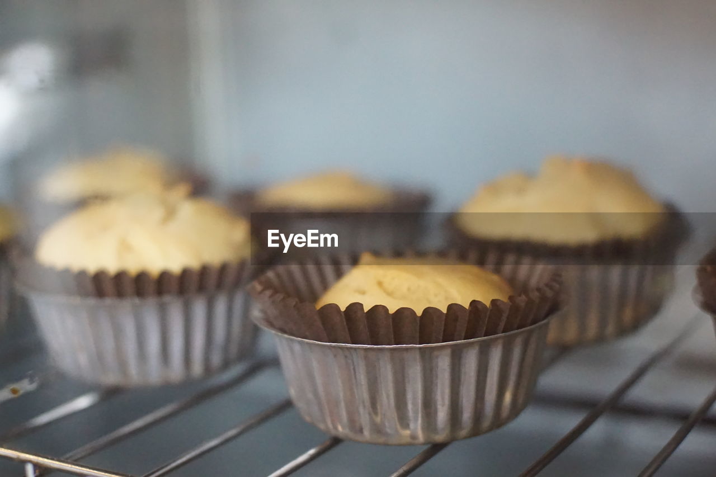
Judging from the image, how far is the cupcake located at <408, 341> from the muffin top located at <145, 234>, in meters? 0.098 meters.
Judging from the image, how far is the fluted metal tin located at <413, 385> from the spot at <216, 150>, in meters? 0.146 meters.
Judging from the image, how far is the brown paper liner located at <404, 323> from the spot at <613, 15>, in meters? 0.112 meters.
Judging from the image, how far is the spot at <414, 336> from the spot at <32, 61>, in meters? 0.158 meters.
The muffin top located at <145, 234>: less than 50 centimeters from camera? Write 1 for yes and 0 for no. 1
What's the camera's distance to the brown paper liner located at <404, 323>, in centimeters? 26.7 centimeters.
